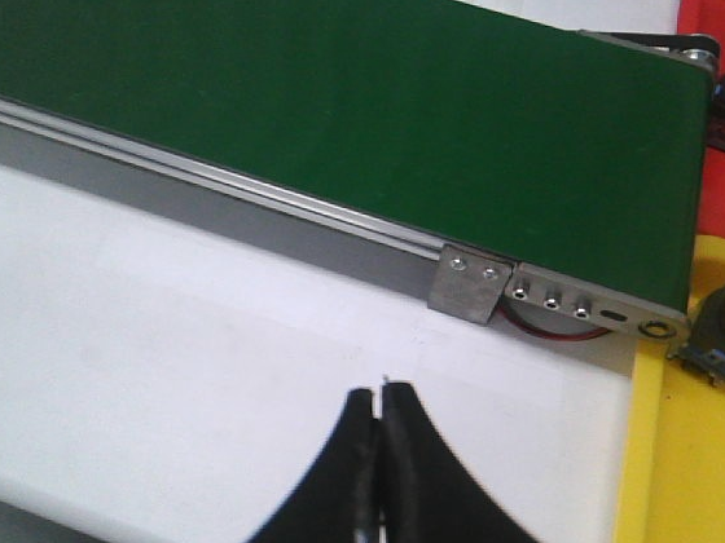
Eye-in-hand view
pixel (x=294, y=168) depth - 302 millimetres
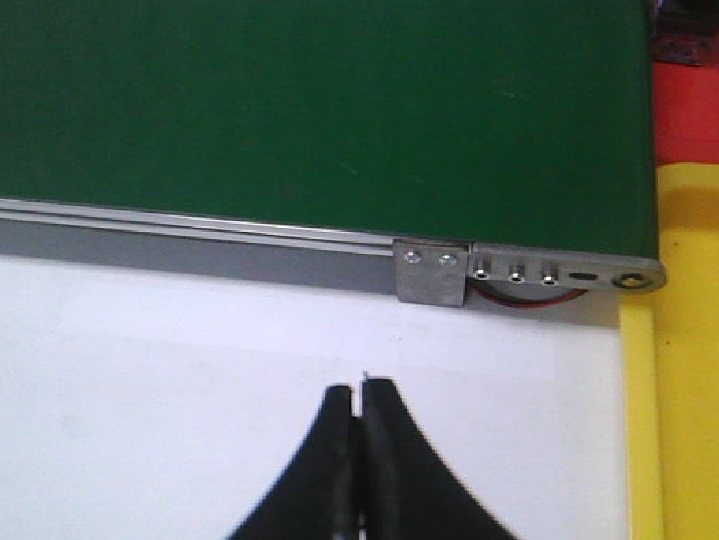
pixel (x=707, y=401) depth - 319 millimetres
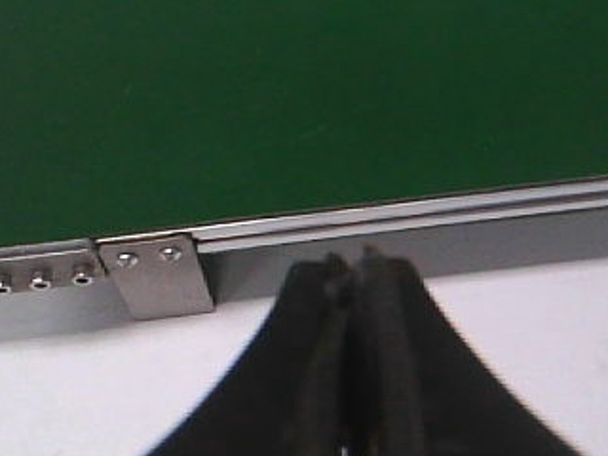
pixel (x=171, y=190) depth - 345 millimetres
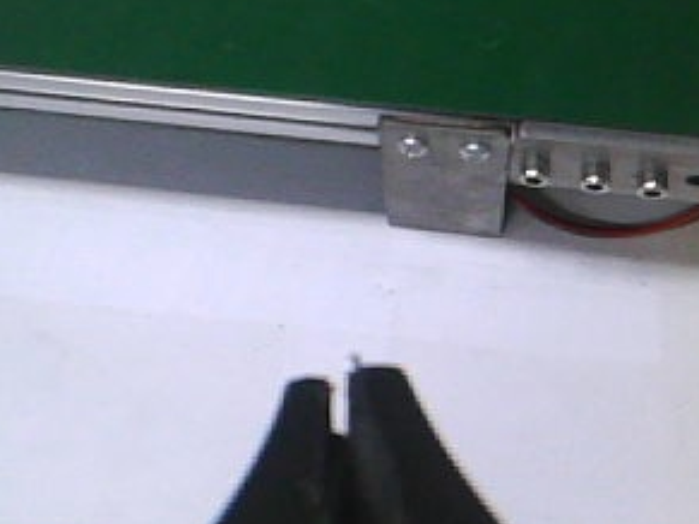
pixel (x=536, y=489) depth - 327 millimetres
